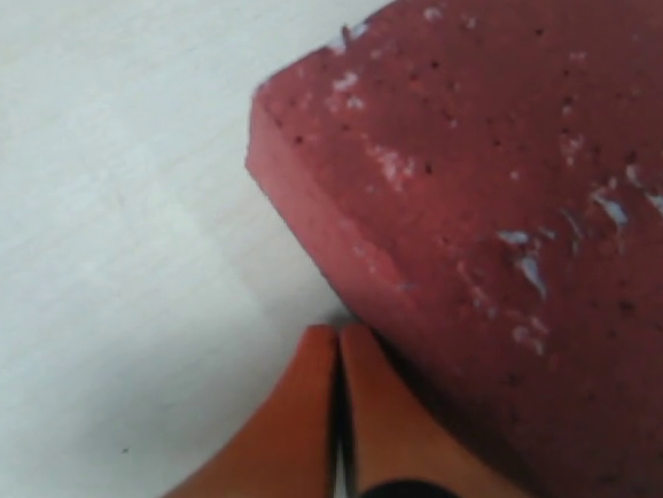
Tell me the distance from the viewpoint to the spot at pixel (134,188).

12.8 centimetres

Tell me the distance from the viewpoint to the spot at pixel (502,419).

9.3 centimetres

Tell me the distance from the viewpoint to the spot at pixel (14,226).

12.3 centimetres

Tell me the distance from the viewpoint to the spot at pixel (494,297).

9.1 centimetres

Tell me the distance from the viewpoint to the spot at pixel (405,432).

7.8 centimetres

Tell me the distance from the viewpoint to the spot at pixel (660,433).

9.4 centimetres

